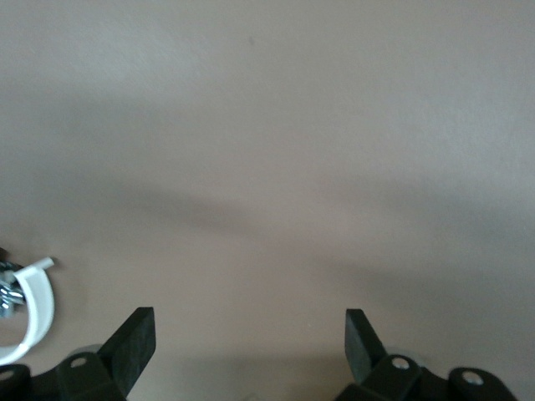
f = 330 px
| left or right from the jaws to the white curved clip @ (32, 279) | Left. |
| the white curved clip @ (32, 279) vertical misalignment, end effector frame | 3.1 cm down. |
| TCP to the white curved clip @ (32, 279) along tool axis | 16.8 cm. |
